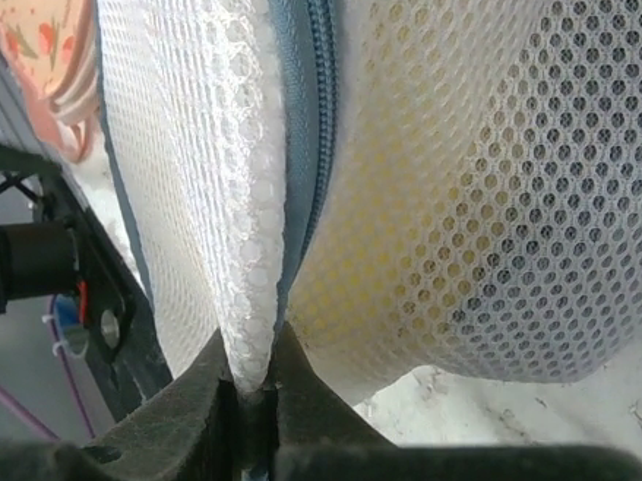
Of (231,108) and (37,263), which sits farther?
(37,263)

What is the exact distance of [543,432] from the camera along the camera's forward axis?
9.02 inches

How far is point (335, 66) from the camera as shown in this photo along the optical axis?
110 mm

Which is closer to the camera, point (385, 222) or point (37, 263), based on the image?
point (385, 222)

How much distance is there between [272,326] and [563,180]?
79 millimetres

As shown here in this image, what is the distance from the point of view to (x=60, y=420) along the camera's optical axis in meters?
0.616

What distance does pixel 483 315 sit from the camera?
0.158 meters

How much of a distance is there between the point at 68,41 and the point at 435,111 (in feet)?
1.316

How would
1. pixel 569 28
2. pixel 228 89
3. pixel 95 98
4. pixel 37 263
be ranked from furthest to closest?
pixel 37 263
pixel 95 98
pixel 569 28
pixel 228 89

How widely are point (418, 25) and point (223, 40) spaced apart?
4.6cm

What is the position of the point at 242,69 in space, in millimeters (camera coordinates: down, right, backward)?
(-27, -12, -99)

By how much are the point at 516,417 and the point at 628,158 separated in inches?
4.86

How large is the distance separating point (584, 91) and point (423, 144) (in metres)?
0.038

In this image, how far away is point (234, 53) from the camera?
99 millimetres

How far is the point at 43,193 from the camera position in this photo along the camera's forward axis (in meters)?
0.567

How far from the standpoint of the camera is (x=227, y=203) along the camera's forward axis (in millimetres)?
106

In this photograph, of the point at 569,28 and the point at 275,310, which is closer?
the point at 275,310

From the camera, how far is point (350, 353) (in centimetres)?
16.0

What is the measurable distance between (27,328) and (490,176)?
2.075ft

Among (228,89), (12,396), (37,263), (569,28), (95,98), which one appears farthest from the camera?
(12,396)

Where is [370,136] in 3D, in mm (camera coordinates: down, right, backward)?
(-22, 10, -136)

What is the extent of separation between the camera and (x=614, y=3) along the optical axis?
0.140 metres

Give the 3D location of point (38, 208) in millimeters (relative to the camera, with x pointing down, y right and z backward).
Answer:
(-29, -259, -567)
